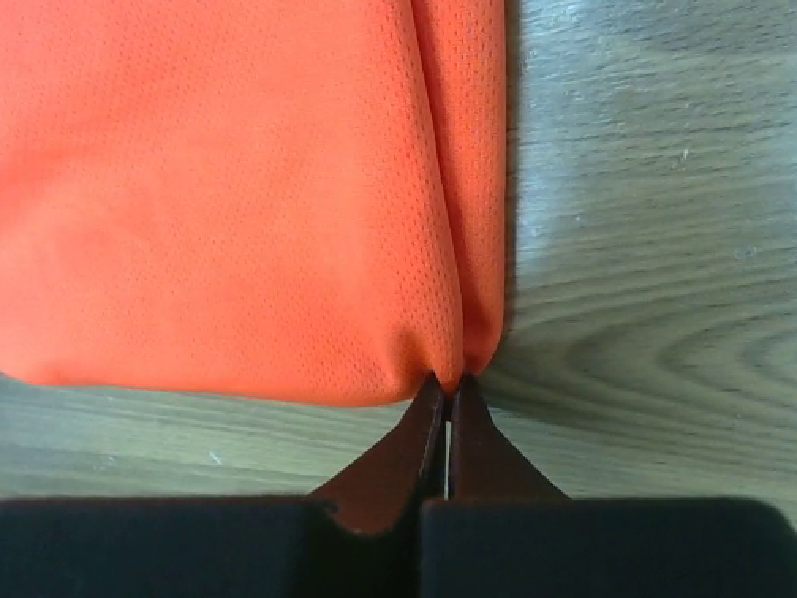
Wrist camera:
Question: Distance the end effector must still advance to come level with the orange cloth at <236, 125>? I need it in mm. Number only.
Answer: 38

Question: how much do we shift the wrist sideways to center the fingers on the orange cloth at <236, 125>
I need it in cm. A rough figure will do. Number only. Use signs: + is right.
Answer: -5

